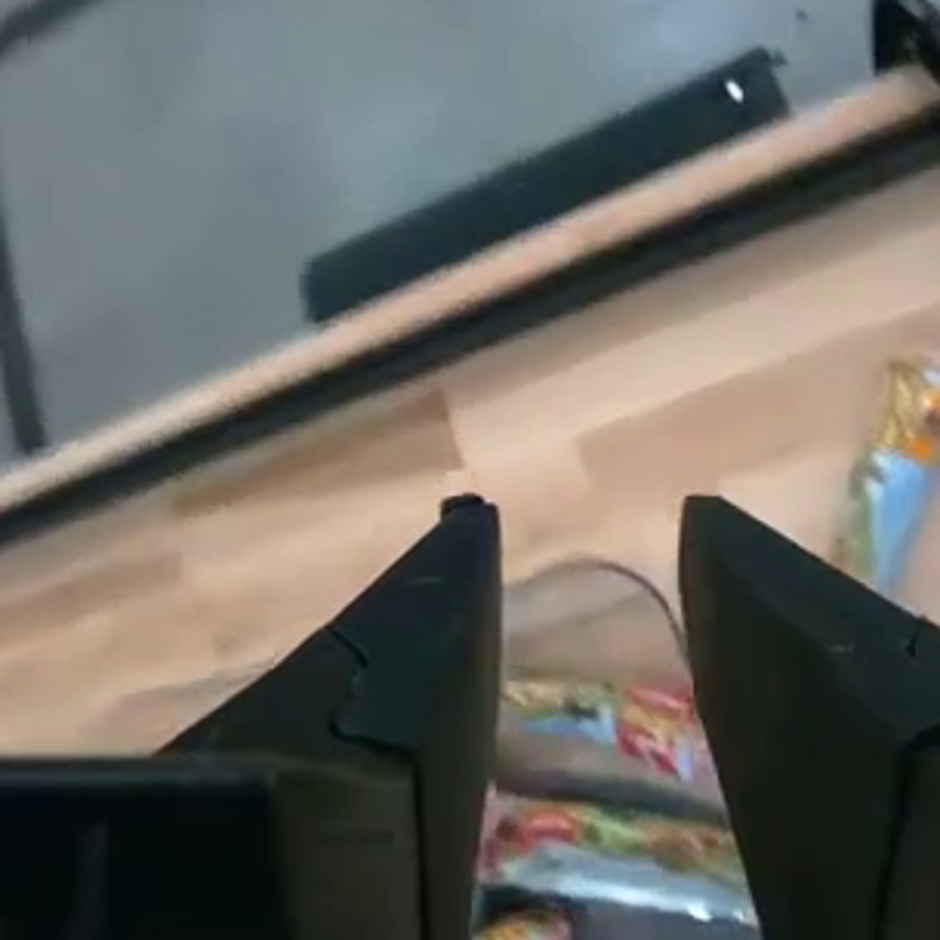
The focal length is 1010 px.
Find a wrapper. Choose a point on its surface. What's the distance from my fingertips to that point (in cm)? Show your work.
Where the fingertips would meet: pixel (612, 550), depth: about 10.9 cm
Wrapper: pixel (929, 380), depth: about 38.8 cm
Ahead = object depth - fingertip depth = 38.8 - 10.9 = 27.9 cm
Right of the fingertips: about 15.0 cm
Down from the fingertips: about -1.8 cm
Straight-line distance = sqrt(ahead^2 + right^2 + down^2) = sqrt(27.9^2 + 15.0^2 + (-1.8)^2) = 31.7 cm
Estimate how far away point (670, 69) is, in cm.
133.6
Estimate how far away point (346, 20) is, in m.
1.544
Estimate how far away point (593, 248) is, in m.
0.450
